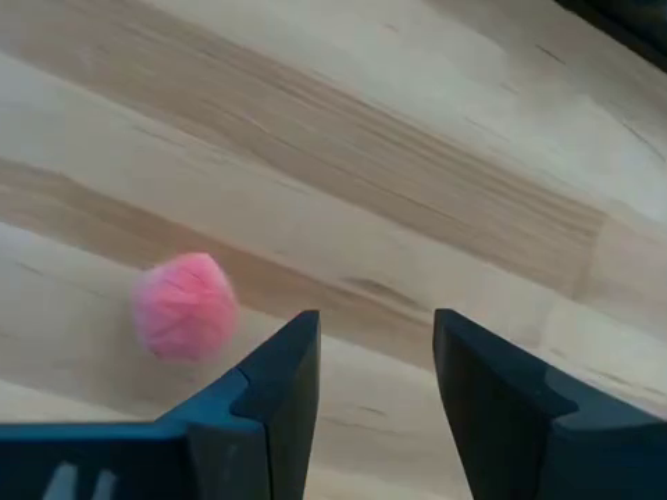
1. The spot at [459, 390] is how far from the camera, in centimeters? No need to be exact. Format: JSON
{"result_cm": 9}
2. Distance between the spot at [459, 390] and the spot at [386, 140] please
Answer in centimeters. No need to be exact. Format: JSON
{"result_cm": 9}
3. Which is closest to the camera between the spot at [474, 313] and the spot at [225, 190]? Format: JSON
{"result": "spot at [225, 190]"}
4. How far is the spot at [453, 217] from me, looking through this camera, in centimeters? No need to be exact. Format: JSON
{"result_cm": 16}
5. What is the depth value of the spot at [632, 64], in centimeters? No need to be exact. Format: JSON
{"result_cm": 18}
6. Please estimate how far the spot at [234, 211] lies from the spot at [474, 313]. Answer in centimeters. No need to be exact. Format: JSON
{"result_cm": 9}
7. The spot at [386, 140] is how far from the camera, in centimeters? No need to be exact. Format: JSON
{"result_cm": 15}
